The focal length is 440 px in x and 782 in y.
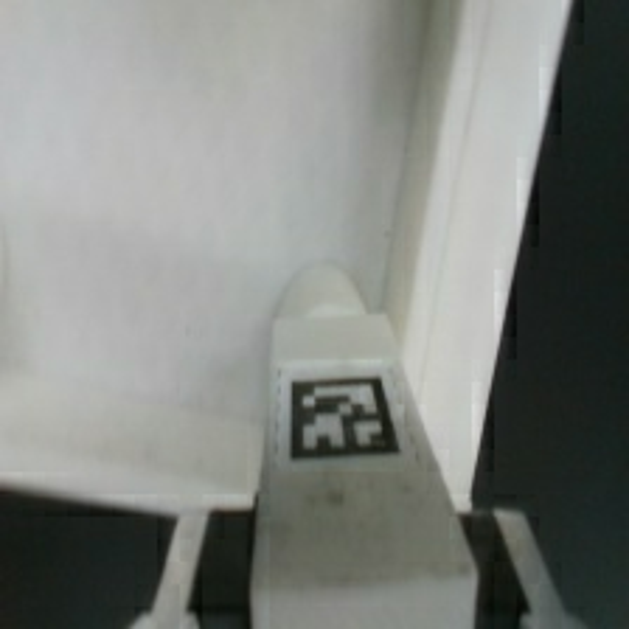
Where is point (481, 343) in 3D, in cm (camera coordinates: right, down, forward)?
(4.7, 0.6, 12.8)

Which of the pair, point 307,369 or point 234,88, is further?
point 234,88

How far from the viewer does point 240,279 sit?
145 mm

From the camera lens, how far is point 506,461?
0.560 ft

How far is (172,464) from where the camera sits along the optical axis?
129mm

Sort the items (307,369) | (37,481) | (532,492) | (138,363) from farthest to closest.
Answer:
(532,492), (138,363), (37,481), (307,369)

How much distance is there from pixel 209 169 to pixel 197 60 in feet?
0.060

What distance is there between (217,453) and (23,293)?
0.218 ft

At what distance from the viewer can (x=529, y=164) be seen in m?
0.120

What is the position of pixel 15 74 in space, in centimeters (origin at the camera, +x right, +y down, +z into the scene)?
(-8.6, -3.8, 12.6)

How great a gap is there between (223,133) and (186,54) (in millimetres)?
16

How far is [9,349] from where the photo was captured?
0.461 feet

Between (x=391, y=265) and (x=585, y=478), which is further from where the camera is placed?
(x=585, y=478)

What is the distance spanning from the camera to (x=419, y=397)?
0.426ft

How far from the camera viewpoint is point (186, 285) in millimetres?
143

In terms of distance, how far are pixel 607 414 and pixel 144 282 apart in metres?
0.172

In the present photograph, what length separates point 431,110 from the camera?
0.126 metres

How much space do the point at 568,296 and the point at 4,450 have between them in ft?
0.595

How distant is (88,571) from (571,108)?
189 millimetres

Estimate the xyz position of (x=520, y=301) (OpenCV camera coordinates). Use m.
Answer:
(0.072, -0.002, 0.158)

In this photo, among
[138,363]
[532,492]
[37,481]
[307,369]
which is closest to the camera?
[307,369]

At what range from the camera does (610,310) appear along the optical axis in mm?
164

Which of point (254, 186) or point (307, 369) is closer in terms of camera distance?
point (307, 369)
